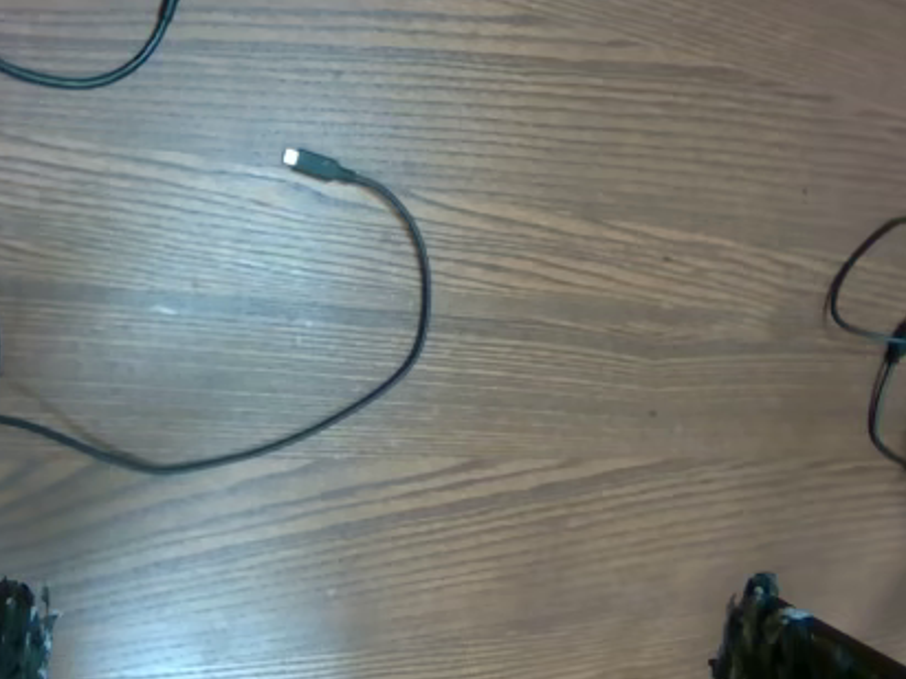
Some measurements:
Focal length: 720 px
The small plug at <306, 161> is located 34.6 cm from the end effector's fingertips.
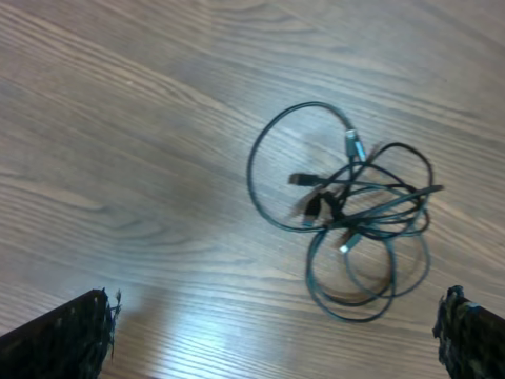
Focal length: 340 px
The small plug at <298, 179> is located 32.7 cm from the end effector's fingertips.
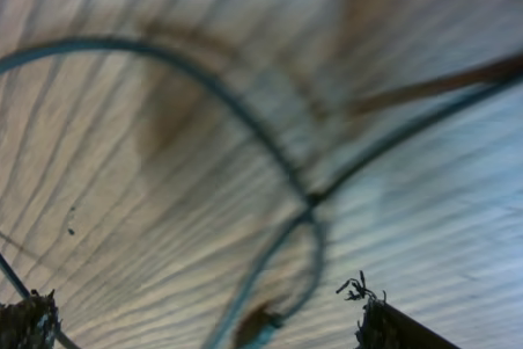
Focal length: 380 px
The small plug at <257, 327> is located 9.6 cm from the end effector's fingertips.
